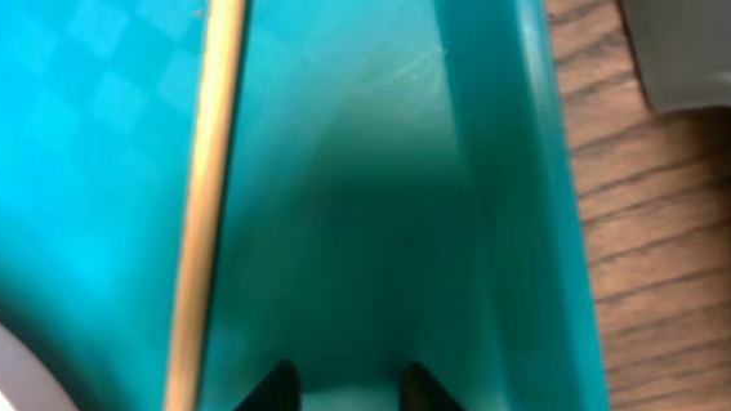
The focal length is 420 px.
which direction should the robot hand go, and how much, to face the chopstick at (205, 193) straight on
A rough figure will do. Spell it out.
Left: three centimetres; up: four centimetres
Determine if the end effector, advanced 4 centimetres along its pointing direction, would still be short of the chopstick at (205, 193). Return a boolean.
False
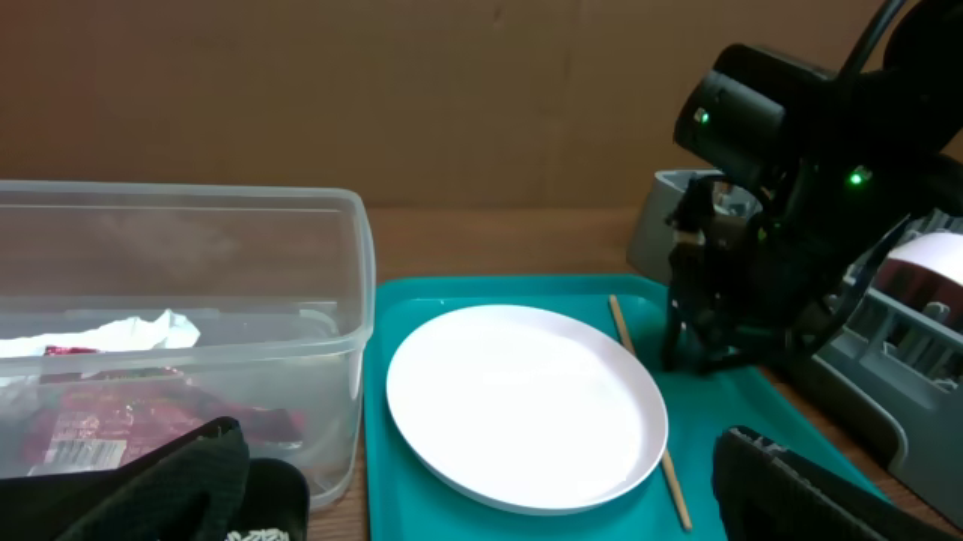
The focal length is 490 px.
Determine if the end effector, advanced 11 centimetres along its pointing direction, would still be short of the red wrapper at (107, 421). Return a boolean.
False
